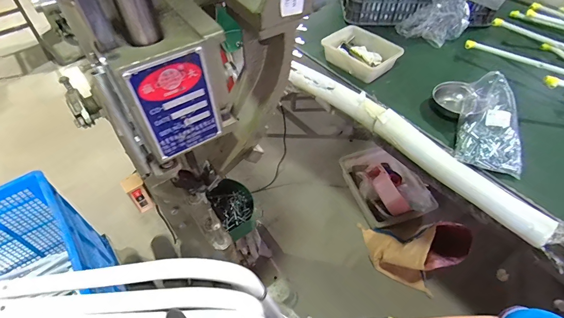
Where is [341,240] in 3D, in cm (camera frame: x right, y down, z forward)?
(32.7, 45.0, 174.4)

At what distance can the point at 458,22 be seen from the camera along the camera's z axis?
127.2 centimetres

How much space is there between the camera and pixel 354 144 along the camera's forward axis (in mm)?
2166

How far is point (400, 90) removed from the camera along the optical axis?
3.634ft

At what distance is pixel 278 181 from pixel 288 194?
0.715 feet

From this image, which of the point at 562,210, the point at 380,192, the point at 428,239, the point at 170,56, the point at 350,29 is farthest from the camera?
the point at 380,192

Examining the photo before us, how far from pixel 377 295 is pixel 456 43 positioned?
1209 mm

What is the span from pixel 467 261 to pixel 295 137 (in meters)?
1.171

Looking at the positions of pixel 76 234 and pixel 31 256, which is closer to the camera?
pixel 76 234

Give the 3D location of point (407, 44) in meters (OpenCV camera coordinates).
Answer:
(0.509, -0.467, 1.282)

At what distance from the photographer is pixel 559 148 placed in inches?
38.13

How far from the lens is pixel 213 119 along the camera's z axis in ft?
1.117

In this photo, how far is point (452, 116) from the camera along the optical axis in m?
0.950

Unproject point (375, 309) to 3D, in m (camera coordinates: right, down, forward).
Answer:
(0.454, 0.729, 1.527)

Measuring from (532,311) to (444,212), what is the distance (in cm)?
139.0

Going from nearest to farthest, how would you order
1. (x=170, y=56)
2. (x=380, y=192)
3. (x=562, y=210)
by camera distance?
(x=170, y=56) → (x=562, y=210) → (x=380, y=192)

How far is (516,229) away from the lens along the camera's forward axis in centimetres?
73.9

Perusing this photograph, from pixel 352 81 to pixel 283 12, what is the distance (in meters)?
0.873

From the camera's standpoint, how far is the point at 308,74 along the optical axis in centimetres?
109.1

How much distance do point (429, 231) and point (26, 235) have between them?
1650 mm

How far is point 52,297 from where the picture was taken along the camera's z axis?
273 millimetres

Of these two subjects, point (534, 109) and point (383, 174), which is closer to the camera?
point (534, 109)

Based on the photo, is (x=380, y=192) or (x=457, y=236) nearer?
(x=457, y=236)
